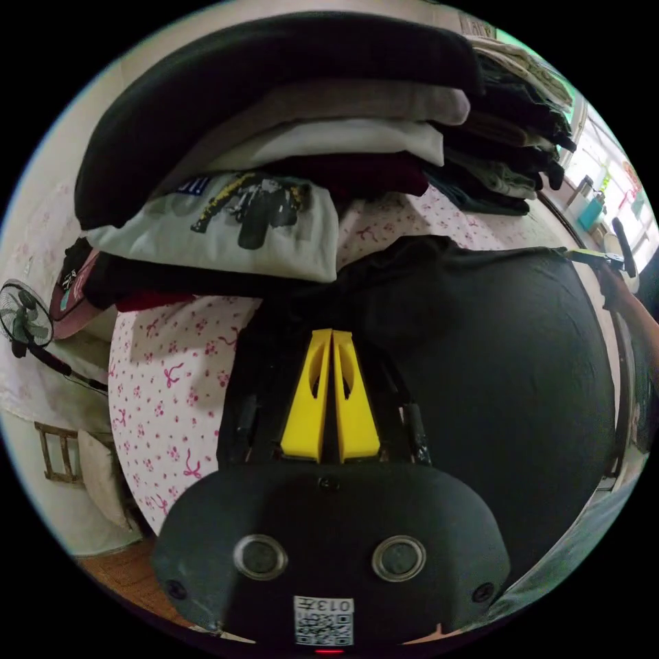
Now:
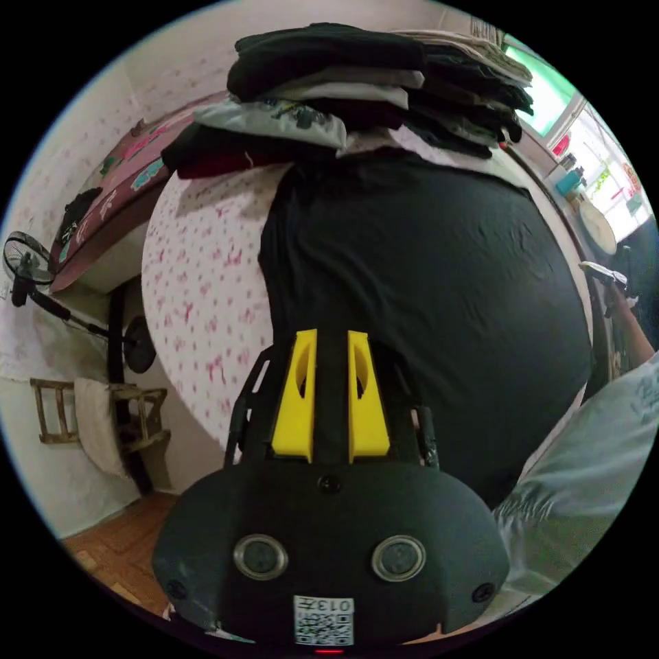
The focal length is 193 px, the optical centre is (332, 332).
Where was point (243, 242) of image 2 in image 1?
[200, 449]
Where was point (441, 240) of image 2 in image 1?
[477, 435]
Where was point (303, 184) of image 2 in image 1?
[269, 355]
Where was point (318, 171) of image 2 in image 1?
[291, 329]
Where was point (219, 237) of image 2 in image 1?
[173, 428]
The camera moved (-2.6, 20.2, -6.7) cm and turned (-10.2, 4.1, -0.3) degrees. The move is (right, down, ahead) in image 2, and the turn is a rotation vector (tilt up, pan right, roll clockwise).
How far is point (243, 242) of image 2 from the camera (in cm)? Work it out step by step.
Same point in image 1: (200, 449)
Lens distortion: too large to triangulate
Estimated depth ≈ 21.6 cm
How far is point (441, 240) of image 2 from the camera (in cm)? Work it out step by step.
Same point in image 1: (477, 435)
Lens distortion: too large to triangulate
Estimated depth ≈ 22.8 cm
